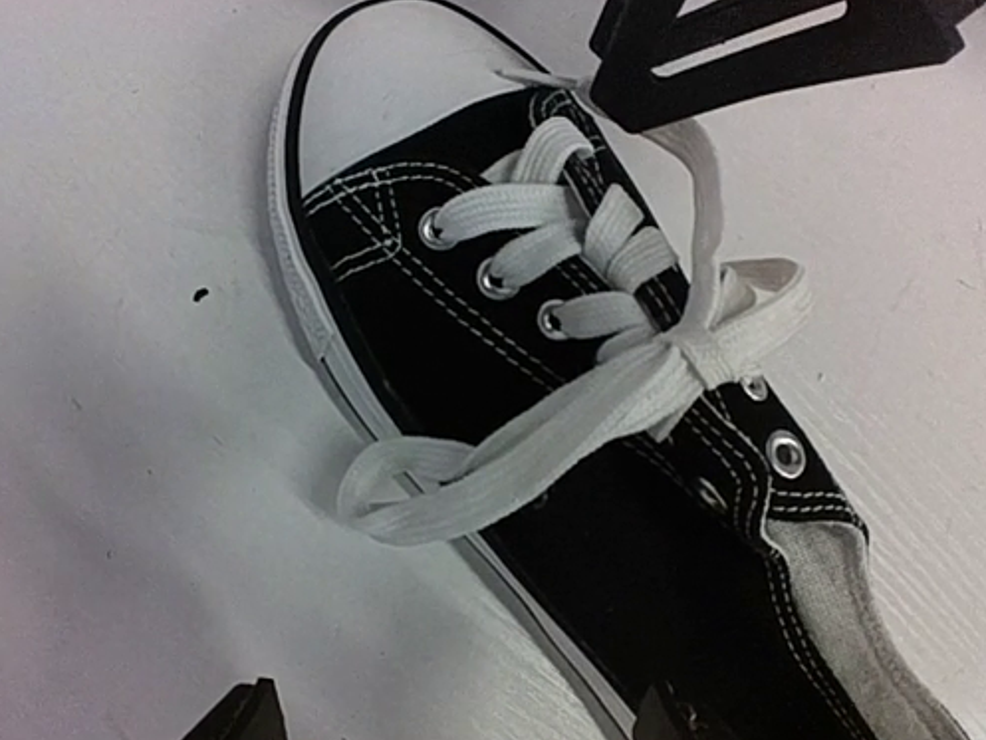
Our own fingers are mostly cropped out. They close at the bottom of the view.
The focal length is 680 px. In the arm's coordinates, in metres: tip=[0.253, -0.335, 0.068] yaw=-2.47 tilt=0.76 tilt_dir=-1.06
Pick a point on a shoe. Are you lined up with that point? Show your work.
Shoe: at (568, 403)
Going straight down, the gripper lands at: (432, 663)
Gap right in the image ~ 0.019 m
Gap up in the image ~ 0.051 m
Image right, in the arm's axes = (cos(yaw), sin(yaw)) = (cos(-2.47), sin(-2.47)) = (-0.783, -0.622)
Image up, in the arm's axes = (-sin(yaw), cos(yaw)) = (0.622, -0.783)
Move = gap right * image right + gap up * image up = 0.019 * (-0.783, -0.622) + 0.051 * (0.622, -0.783) = (0.017, -0.052) m
Target = tip + move = (0.253, -0.335) + (0.017, -0.052) = (0.270, -0.387) m
Distance to move = sqrt(0.017**2 + (-0.052)**2) = 0.055 m
Lined up (within 0.02 m)? 0.055 >= 0.02, so no
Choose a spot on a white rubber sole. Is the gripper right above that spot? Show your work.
White rubber sole: at (330, 356)
Going straight down, the gripper lands at: (432, 663)
Gap right in the image ~ -0.027 m
Gap up in the image ~ 0.072 m
Image right, in the arm's axes = (cos(yaw), sin(yaw)) = (cos(-2.47), sin(-2.47)) = (-0.783, -0.622)
Image up, in the arm's axes = (-sin(yaw), cos(yaw)) = (0.622, -0.783)
Move = gap right * image right + gap up * image up = -0.027 * (-0.783, -0.622) + 0.072 * (0.622, -0.783) = (0.066, -0.040) m
Target = tip + move = (0.253, -0.335) + (0.066, -0.040) = (0.319, -0.375) m
Distance to move = sqrt(0.066**2 + (-0.040)**2) = 0.077 m
Lined up (within 0.02 m)? 0.077 >= 0.02, so no
